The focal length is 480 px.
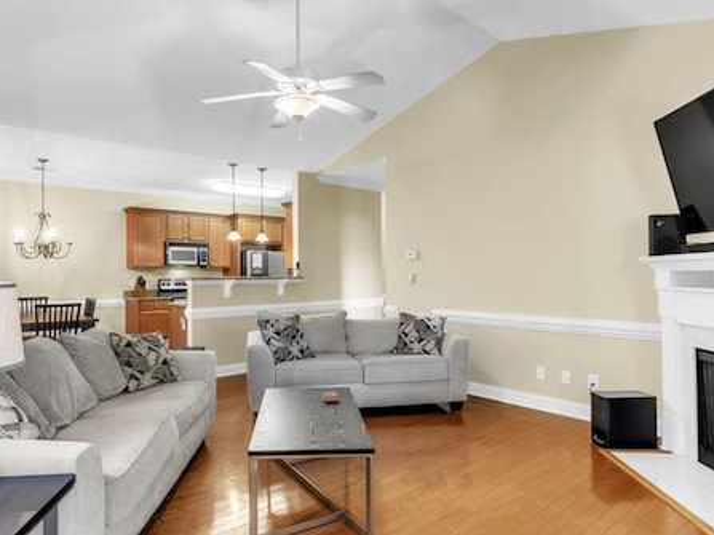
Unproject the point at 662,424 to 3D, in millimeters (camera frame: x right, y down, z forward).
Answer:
(2134, 1112, 3509)

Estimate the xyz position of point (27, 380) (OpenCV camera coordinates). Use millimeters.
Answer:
(-1676, 577, 2280)

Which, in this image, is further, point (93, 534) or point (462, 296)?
point (462, 296)

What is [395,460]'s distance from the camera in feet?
10.3

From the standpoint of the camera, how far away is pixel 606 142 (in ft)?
13.2

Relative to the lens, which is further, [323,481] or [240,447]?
[240,447]

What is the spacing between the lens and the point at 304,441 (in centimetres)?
220

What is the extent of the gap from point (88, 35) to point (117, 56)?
0.29 m

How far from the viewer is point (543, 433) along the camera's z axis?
374 cm

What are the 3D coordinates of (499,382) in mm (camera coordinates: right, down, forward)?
(1338, 1106, 4641)

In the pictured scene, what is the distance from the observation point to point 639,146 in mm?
3866

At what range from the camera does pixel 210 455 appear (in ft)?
10.4

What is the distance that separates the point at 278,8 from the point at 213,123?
1.75 m

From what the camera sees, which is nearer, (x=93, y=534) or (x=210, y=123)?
(x=93, y=534)

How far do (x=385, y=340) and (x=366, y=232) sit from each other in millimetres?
3118

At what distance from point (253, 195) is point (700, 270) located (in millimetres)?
6749

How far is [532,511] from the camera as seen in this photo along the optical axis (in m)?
2.51

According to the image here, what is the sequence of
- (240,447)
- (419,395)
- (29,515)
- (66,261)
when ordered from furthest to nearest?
(66,261) → (419,395) → (240,447) → (29,515)

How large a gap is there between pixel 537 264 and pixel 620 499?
218 centimetres

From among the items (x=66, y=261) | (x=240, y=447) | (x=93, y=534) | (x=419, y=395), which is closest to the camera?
(x=93, y=534)

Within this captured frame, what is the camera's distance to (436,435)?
365 cm

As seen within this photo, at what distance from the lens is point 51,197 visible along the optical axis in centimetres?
680

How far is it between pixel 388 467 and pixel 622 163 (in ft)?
9.62
